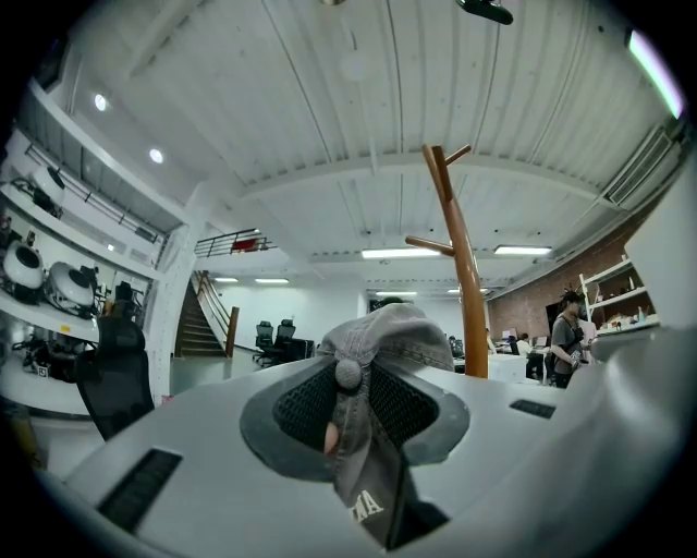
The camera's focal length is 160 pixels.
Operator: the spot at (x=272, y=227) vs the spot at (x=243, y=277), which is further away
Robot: the spot at (x=243, y=277)
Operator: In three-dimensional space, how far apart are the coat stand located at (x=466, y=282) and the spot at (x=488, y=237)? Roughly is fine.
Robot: about 3.1 m
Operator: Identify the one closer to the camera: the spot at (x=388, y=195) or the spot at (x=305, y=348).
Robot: the spot at (x=388, y=195)
